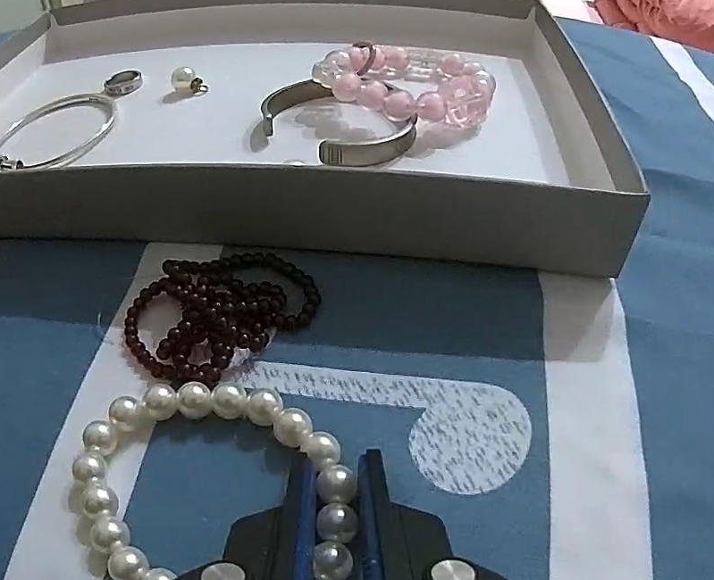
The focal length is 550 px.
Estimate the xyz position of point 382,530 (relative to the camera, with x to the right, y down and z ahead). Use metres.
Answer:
(0.005, 0.041, 0.088)

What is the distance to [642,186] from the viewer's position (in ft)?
0.494

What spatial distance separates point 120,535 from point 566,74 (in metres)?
0.256

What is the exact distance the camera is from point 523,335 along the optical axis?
0.514 ft

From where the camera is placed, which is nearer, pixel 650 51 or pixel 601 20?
pixel 650 51

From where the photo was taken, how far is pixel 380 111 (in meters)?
0.239

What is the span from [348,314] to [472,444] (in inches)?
2.08

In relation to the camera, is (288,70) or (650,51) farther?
(650,51)

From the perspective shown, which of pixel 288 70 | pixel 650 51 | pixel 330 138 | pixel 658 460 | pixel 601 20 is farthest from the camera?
pixel 601 20

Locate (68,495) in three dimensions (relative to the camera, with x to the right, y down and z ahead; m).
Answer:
(-0.074, 0.052, 0.121)

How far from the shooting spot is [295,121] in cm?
23.5

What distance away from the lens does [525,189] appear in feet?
0.485

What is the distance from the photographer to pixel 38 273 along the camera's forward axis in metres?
0.175

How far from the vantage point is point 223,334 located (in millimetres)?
150

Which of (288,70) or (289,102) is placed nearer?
(289,102)

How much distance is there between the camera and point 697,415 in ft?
0.447

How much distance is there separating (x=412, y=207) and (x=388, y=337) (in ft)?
0.124

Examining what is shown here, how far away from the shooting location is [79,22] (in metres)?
0.311

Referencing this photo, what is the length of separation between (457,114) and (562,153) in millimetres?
48

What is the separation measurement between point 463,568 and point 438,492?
0.051m

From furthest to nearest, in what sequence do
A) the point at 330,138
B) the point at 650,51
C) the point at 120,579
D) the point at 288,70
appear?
the point at 650,51 > the point at 288,70 > the point at 330,138 > the point at 120,579

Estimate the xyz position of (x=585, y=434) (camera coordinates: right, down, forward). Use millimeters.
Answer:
(61, 37, 134)

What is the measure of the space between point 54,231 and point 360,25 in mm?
215
